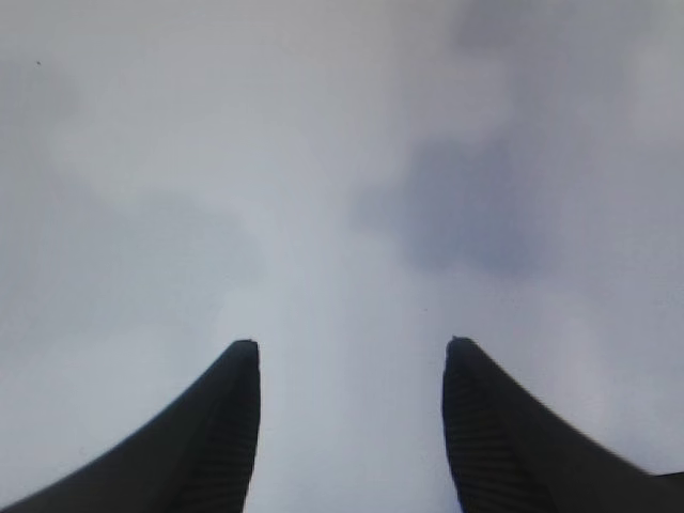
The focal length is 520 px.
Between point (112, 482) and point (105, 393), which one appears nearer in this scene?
point (112, 482)

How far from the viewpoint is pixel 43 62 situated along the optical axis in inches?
10.59

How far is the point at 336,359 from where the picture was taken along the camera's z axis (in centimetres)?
26.0

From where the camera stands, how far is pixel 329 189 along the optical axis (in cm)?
26.5

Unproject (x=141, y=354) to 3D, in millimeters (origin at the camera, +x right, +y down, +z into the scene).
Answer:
(-98, 56, 259)

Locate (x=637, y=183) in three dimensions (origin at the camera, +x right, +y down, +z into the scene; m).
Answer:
(0.149, -0.028, 0.267)

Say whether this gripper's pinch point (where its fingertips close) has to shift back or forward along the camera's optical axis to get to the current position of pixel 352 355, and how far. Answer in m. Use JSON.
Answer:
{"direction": "forward", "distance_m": 0.140}

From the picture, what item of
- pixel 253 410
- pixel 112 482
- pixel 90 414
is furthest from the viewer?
pixel 90 414

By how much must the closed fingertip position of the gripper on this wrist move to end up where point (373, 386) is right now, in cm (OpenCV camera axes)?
(1.3, 4.1, 13.9)

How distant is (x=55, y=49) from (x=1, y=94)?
3.5 centimetres

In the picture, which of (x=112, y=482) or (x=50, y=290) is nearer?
(x=112, y=482)

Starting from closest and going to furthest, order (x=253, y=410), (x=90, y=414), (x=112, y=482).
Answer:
(x=112, y=482) < (x=253, y=410) < (x=90, y=414)

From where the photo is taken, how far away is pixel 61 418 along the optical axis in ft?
0.844

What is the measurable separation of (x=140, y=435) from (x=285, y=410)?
0.187 metres

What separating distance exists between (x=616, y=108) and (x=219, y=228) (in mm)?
210

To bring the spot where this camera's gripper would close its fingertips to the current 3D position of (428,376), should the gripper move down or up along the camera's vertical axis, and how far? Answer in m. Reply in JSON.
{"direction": "down", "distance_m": 0.036}

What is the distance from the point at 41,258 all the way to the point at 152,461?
0.227 metres

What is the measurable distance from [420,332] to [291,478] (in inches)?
3.71

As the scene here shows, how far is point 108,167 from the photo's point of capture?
265 millimetres

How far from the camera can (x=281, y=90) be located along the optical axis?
0.269 metres

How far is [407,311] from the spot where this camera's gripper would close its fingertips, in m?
0.145

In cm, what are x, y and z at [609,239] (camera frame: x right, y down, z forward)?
(13.4, 0.0, 26.5)

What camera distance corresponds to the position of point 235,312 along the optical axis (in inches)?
10.27

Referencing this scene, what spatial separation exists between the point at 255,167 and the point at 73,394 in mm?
142

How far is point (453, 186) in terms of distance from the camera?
26.6cm

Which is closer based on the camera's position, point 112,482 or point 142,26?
point 112,482

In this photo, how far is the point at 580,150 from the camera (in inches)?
10.56
